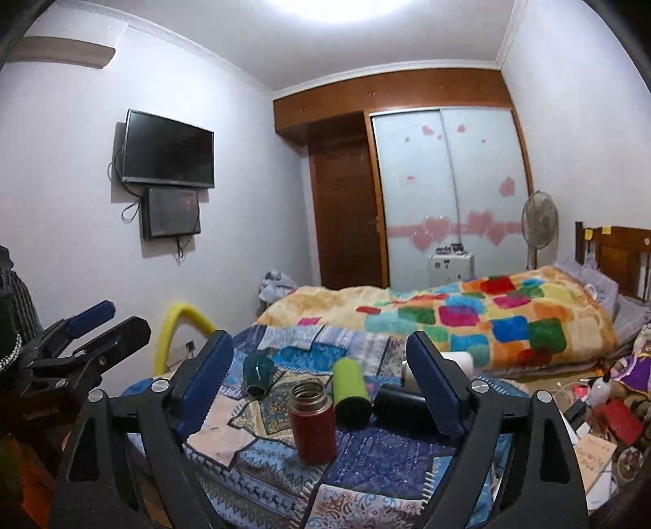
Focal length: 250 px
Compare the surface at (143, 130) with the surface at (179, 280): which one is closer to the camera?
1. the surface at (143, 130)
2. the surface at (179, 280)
1
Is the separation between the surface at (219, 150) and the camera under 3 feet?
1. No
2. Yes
1
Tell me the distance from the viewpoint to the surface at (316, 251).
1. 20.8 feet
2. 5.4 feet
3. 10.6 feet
3
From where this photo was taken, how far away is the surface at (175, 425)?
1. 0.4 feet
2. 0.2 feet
2
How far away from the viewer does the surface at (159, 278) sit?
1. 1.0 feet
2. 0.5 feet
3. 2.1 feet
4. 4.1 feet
4
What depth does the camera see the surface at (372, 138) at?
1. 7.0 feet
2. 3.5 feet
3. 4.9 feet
1
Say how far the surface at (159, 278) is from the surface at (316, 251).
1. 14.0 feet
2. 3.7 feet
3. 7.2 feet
3
